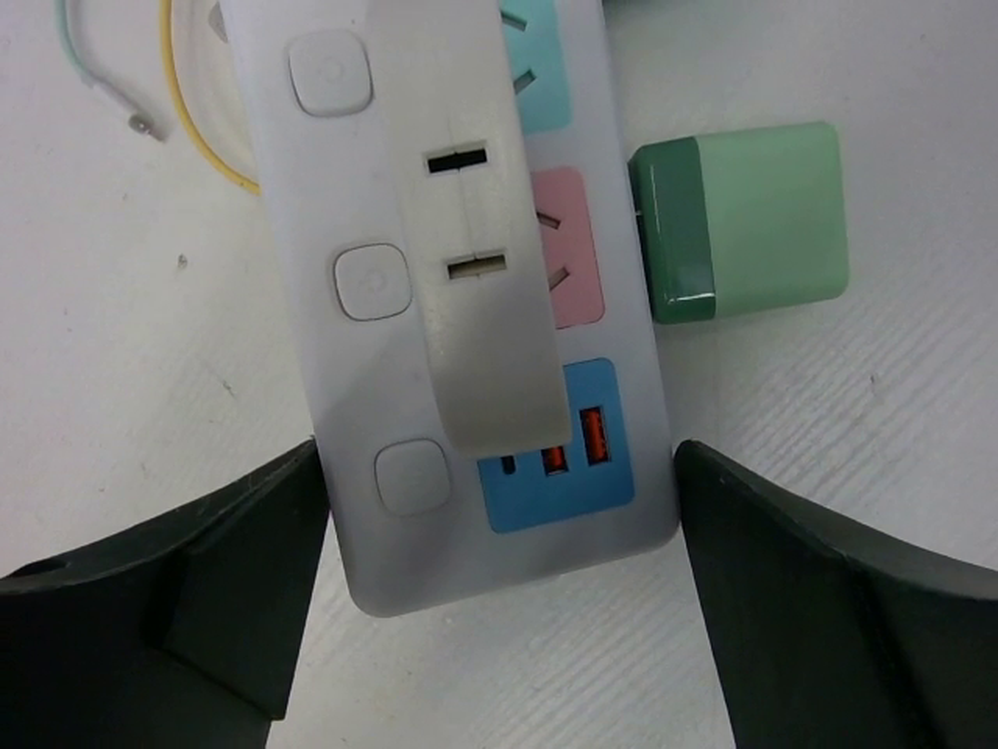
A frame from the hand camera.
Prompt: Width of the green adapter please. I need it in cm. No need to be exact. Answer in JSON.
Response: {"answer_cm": 4}

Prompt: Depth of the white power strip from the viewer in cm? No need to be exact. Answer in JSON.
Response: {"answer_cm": 12}

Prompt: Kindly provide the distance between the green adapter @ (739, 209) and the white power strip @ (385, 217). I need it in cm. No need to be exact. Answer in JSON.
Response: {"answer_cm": 8}

